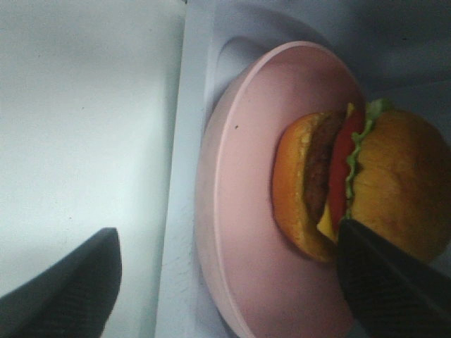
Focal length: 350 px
Prompt: Tell me the along-axis distance from the gripper's tips to the pink plate at (246, 176). In inches, please. Just the number.
Response: 4.4

Prompt: Does the TCP fall short of the burger at (352, 190) after 6 in along its heading?
Response: No

Prompt: What's the sideways correction so the jaws line up with the burger at (352, 190)? In inches, please.
Response: right 3.0

Prompt: Find the left/right offset of the pink plate at (246, 176) relative to the tips of the gripper. In inches, please.
Response: right 0.6

